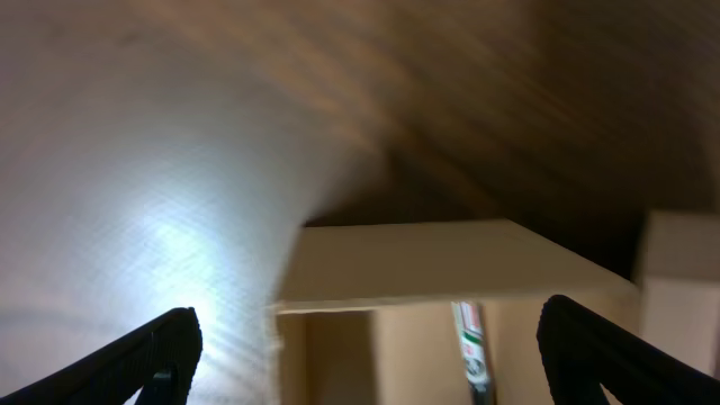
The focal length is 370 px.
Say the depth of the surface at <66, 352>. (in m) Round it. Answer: 0.23 m
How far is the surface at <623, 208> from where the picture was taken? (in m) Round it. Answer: 0.24 m
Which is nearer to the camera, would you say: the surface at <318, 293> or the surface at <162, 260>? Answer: The surface at <318, 293>
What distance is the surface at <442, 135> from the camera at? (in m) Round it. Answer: 0.22 m
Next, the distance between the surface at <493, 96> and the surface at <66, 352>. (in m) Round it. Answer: 0.31 m
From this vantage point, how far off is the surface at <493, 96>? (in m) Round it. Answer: 0.22 m
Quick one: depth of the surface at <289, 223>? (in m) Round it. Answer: 0.23 m
